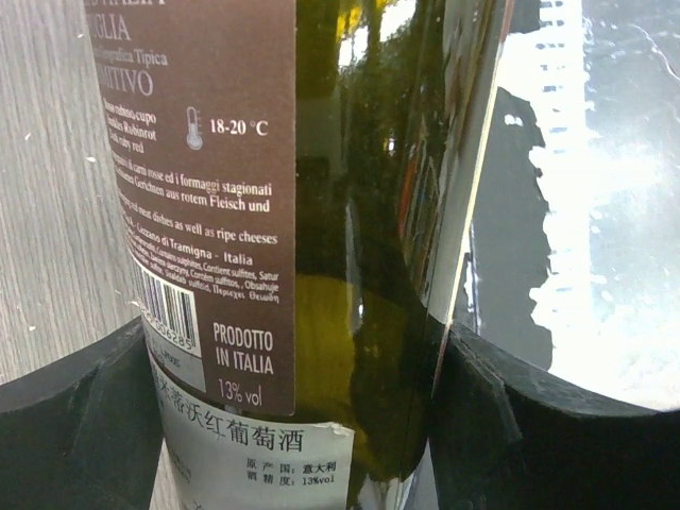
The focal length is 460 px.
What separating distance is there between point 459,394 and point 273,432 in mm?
42

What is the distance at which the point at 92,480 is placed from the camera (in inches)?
3.16

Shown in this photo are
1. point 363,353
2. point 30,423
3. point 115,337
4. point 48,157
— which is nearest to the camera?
point 30,423

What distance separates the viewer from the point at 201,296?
0.07 m

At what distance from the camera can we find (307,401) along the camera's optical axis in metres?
0.08

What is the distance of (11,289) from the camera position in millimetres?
226

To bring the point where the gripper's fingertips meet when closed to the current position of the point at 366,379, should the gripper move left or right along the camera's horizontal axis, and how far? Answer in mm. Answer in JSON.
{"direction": "right", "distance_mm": 20}

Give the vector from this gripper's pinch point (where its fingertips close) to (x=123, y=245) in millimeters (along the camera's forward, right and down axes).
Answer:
(83, -98, -24)

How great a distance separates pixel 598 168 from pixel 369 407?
9.22 inches

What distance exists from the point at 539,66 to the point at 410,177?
0.22 m

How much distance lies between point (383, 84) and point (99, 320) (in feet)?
0.74

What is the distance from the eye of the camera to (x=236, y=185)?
0.07m

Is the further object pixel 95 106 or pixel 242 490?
pixel 95 106

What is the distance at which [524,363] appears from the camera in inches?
3.83

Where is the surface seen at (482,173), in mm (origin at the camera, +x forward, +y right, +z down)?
(253, 76, -44)

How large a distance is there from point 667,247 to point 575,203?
0.201ft

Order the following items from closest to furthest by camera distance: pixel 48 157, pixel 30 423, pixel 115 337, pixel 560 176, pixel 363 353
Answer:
pixel 30 423
pixel 363 353
pixel 115 337
pixel 48 157
pixel 560 176

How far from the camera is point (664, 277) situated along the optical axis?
10.80 inches

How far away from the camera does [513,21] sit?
246 mm

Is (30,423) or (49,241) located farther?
(49,241)

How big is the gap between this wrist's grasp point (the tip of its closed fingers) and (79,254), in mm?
147

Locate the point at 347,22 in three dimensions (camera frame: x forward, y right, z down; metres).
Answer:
(0.058, 0.001, -0.029)

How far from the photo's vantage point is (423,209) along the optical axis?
7.7 centimetres

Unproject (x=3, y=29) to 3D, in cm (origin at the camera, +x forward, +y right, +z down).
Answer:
(21.3, -16.6, -11.2)

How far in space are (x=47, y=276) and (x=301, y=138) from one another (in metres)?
0.22

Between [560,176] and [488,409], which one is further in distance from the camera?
[560,176]

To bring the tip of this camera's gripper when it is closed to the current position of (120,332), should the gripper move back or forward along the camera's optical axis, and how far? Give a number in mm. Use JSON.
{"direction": "back", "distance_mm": 39}
